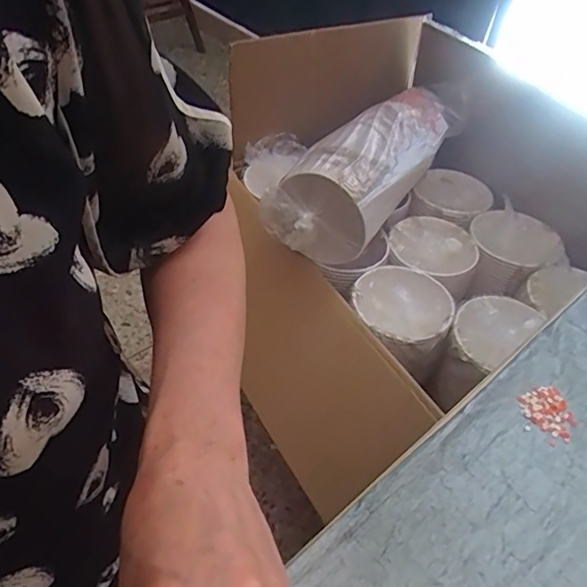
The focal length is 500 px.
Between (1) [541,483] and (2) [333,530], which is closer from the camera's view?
(2) [333,530]

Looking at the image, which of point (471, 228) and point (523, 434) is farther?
point (471, 228)

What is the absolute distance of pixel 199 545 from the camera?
0.202 m

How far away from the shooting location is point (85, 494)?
298mm

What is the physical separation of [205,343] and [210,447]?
7.1cm

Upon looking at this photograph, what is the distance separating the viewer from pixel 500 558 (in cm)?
37.3

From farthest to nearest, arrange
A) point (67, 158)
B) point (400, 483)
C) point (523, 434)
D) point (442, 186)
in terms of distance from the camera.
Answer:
point (442, 186) → point (523, 434) → point (400, 483) → point (67, 158)

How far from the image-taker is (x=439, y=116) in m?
0.876

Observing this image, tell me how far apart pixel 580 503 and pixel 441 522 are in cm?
12.1

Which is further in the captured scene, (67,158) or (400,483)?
(400,483)

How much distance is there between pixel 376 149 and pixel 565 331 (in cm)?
40.5

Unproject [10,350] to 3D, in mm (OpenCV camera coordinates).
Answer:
(-123, 25, 214)

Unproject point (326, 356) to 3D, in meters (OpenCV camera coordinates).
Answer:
(0.050, 0.097, 0.771)

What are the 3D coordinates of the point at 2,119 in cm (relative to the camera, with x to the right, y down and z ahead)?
(-11.7, -7.0, 20.0)

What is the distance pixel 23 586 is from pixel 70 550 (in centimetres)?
3.5

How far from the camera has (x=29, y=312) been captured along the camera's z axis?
220 mm

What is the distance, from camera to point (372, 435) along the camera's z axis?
2.392 ft

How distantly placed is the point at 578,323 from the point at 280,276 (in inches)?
16.57

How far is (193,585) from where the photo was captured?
18.6 centimetres

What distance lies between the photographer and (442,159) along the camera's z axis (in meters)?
1.100

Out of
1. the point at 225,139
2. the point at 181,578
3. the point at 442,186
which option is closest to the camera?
the point at 181,578

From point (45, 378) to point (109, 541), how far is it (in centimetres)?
19.4

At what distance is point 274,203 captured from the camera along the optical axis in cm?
77.4
